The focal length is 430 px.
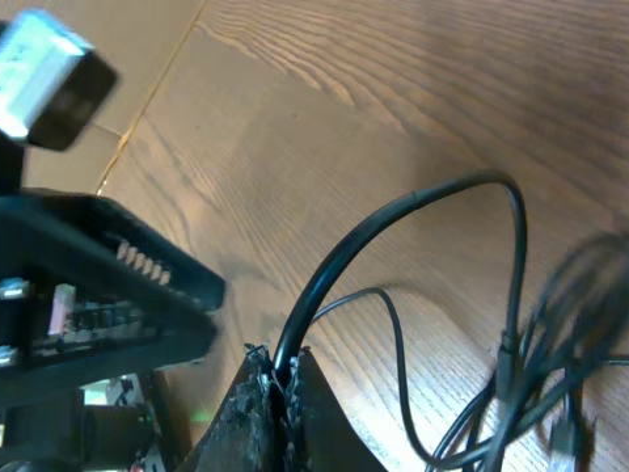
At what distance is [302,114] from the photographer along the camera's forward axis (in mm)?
469

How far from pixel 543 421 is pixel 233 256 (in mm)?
324

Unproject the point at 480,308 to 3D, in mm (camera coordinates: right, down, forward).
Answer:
(106, 47, 286)

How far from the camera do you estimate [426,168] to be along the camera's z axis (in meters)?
0.345

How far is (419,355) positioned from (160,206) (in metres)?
0.470

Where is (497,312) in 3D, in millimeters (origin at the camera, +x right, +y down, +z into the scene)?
(113, 48, 278)

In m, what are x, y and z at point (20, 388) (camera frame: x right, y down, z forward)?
(-0.090, 0.047, 0.121)

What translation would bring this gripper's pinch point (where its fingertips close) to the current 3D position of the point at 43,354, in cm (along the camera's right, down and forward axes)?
(-7.5, 0.3, 3.1)

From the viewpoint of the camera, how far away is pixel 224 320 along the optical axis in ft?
1.478

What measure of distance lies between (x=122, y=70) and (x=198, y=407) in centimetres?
62.4

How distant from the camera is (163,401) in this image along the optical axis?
0.474 m

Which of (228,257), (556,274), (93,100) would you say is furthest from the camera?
(228,257)

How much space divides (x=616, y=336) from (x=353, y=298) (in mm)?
170

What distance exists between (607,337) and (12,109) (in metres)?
0.293

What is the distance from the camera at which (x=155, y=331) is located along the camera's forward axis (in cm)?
13.4

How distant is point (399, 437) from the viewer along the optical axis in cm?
29.3

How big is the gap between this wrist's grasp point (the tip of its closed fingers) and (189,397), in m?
0.405

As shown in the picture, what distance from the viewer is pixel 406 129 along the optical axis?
1.211 ft

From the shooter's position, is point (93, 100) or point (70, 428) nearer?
point (93, 100)

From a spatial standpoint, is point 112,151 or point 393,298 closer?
point 393,298

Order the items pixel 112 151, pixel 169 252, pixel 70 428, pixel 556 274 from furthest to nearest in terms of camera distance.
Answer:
pixel 112 151 > pixel 70 428 > pixel 556 274 > pixel 169 252

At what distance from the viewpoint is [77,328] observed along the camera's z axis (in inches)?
5.13

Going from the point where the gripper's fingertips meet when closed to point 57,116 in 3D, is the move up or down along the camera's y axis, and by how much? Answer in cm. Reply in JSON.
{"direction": "up", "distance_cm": 7.8}

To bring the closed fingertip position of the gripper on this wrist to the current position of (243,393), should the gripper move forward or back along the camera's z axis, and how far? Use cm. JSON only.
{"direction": "back", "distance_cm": 2.2}

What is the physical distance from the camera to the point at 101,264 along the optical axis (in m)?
0.126

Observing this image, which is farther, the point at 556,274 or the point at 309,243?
the point at 309,243

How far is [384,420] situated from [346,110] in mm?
280
